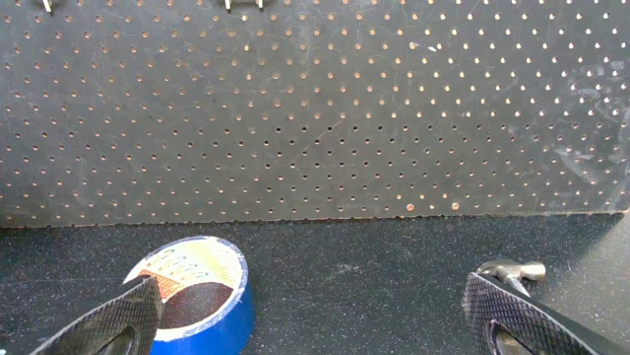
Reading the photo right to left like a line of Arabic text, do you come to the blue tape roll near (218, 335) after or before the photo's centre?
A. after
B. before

A

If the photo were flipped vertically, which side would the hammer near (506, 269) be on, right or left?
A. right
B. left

A

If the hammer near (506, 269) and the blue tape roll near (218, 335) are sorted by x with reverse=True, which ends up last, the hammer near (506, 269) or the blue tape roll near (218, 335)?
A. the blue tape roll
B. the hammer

A

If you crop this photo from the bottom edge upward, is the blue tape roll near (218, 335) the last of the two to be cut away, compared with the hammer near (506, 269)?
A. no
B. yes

A

